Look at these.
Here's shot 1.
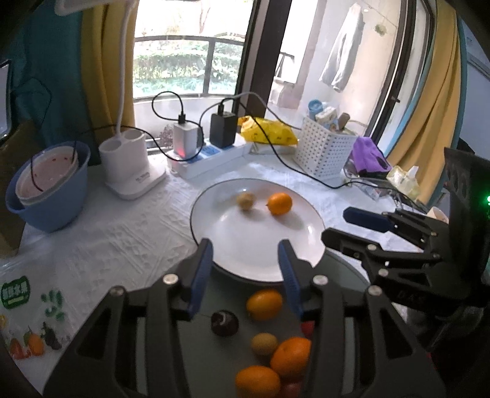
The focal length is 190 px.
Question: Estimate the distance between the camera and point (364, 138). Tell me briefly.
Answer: Depth: 20.6 inches.

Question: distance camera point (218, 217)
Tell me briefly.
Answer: 10.0 inches, roughly.

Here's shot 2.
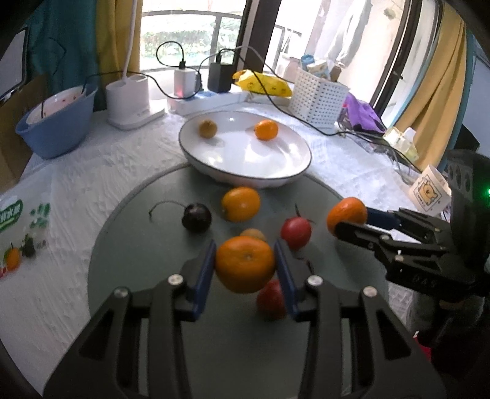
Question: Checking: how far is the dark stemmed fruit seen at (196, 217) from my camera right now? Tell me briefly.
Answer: Around 6.0 inches.

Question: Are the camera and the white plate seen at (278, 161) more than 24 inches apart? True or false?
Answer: False.

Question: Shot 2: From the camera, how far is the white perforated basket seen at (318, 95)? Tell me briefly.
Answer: Looks like 12.5 inches.

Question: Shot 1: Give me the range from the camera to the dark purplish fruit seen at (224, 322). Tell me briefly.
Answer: 5.5 inches, roughly.

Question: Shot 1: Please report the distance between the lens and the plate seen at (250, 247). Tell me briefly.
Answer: Around 9.0 inches.

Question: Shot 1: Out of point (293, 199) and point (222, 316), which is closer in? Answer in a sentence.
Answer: Point (222, 316) is closest.

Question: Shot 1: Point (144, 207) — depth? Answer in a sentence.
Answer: That's 9.9 inches.

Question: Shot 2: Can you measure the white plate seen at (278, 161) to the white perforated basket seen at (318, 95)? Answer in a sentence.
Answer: That's roughly 7.9 inches.

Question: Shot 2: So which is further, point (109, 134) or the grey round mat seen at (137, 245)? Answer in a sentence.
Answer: Point (109, 134), it's more distant.

